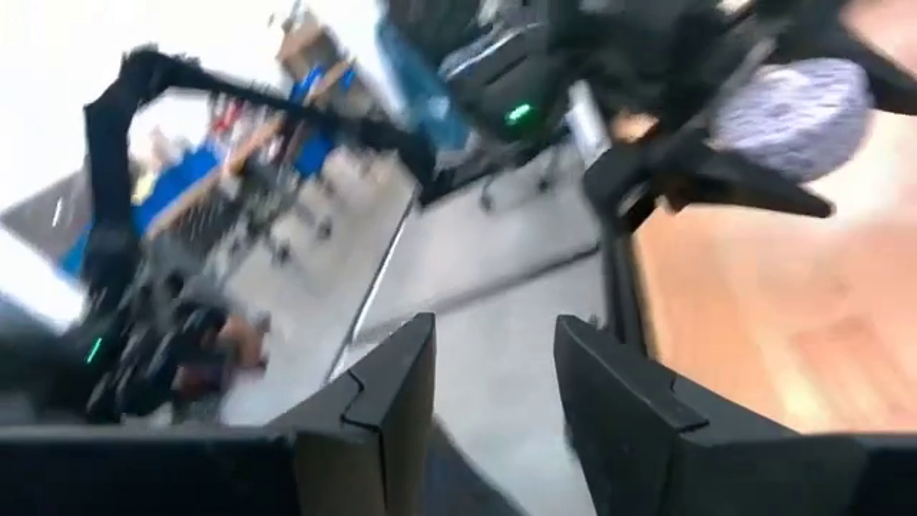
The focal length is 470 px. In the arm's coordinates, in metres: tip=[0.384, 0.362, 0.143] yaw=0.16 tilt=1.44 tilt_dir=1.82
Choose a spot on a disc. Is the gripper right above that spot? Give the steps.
Disc: at (795, 99)
Where the gripper would land: below the image
Error right in the image ≈ 0.136 m
Error up in the image ≈ 0.140 m
Image right, in the arm's axes = (cos(yaw), sin(yaw)) = (cos(0.16), sin(0.16)) = (0.987, 0.159)
Image up, in the arm's axes = (-sin(yaw), cos(yaw)) = (-0.159, 0.987)
Move = error right × image right + error up × image up = 0.136 × (0.987, 0.159) + 0.140 × (-0.159, 0.987) = (0.112, 0.160) m
Goal = tip + move = (0.384, 0.362) + (0.112, 0.160) = (0.496, 0.522) m
Length of the move = √(0.112² + 0.160²) = 0.195 m
Lined up (within 0.02 m)? 0.195 ≥ 0.02, so no
